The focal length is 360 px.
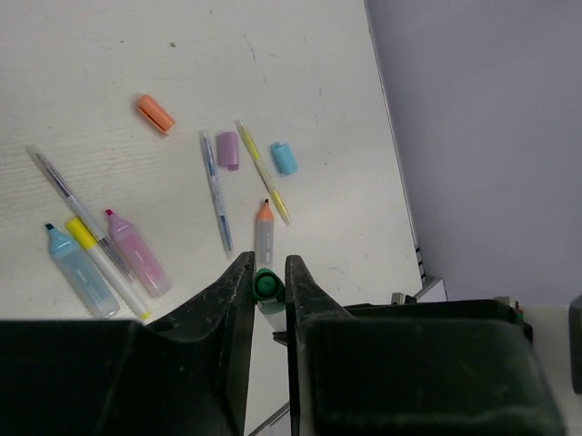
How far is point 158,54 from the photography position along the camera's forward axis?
0.388 m

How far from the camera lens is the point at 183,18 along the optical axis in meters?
0.407

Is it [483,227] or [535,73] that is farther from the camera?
[483,227]

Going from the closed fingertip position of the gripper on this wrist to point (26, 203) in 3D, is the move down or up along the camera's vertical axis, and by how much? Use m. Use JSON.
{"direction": "up", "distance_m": 0.032}

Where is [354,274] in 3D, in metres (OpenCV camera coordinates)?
(0.116, 0.088, 0.591)

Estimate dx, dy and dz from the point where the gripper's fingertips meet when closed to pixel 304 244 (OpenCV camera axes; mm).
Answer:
(34, 17, 371)

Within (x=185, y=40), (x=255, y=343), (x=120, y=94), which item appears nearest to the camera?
(x=120, y=94)

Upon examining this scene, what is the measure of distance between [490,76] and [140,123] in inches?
21.29

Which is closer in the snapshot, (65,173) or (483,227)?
(65,173)

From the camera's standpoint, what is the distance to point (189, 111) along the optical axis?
0.410m

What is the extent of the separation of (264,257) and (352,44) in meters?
0.397

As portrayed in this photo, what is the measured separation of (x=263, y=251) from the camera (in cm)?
46.3

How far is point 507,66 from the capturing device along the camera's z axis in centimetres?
55.2

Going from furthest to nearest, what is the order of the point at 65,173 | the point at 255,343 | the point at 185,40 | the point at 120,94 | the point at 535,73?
the point at 535,73, the point at 255,343, the point at 185,40, the point at 120,94, the point at 65,173

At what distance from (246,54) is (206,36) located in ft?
0.189

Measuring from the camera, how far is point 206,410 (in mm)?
68

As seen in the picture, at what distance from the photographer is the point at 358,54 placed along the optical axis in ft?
1.996

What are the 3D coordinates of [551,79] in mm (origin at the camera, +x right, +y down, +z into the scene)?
(394, -209, 520)

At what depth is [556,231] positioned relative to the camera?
57.8 centimetres

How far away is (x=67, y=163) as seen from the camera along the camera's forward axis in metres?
0.332

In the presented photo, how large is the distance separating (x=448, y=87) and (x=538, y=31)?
0.142m

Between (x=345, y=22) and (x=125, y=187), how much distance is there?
45.6 centimetres

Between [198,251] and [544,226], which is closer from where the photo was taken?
[198,251]

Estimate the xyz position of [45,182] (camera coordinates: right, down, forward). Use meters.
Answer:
(-0.217, -0.036, 0.320)

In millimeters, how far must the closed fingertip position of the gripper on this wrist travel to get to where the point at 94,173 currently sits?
274

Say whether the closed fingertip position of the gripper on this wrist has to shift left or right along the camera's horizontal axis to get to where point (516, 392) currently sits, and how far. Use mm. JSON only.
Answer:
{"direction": "right", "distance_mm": 25}

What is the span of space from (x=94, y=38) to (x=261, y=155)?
8.73 inches
